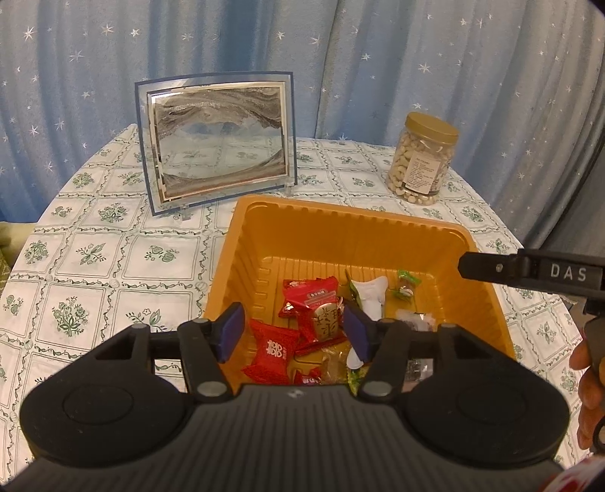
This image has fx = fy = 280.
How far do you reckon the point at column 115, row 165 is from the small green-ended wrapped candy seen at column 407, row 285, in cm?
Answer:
49.9 cm
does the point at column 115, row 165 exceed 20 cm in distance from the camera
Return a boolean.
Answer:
true
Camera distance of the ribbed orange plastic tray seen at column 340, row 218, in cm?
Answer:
29.2 cm
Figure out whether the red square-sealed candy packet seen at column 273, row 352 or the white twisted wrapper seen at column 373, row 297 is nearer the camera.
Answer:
the red square-sealed candy packet
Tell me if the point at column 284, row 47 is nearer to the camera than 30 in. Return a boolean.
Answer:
true
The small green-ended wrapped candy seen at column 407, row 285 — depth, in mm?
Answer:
294 mm
